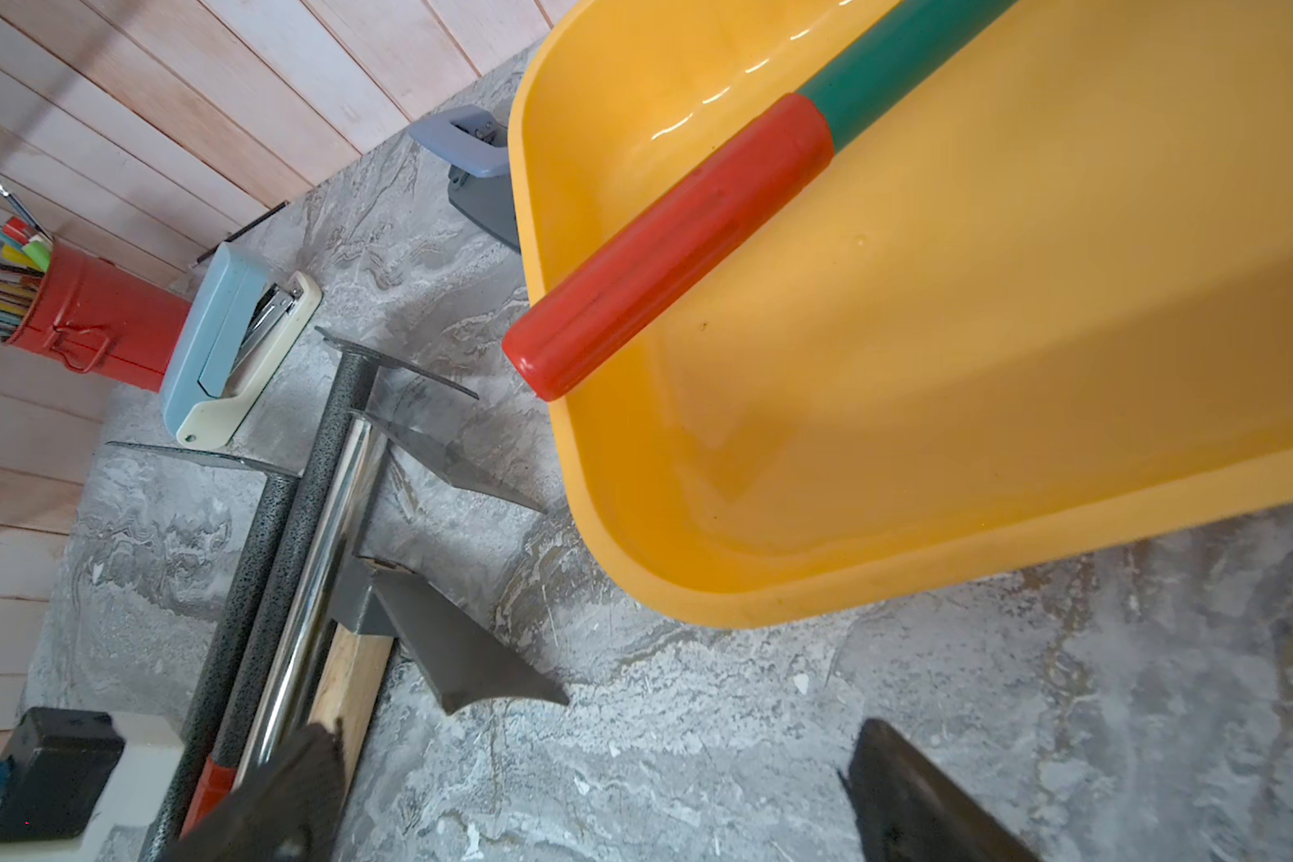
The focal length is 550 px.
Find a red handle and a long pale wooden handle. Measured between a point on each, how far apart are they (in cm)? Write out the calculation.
Red handle: pixel (675, 241), depth ~ 15.9 cm
Long pale wooden handle: pixel (358, 655), depth ~ 26.6 cm
Offset in the image plane ~ 20.4 cm
Depth offset = 26.6 - 15.9 = 10.7 cm
Distance = sqrt(offset in the image plane**2 + depth offset**2) = sqrt(20.4**2 + 10.7**2) = 23.0 cm
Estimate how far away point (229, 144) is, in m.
0.501
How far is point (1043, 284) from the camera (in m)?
0.180
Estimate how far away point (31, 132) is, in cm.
49.3
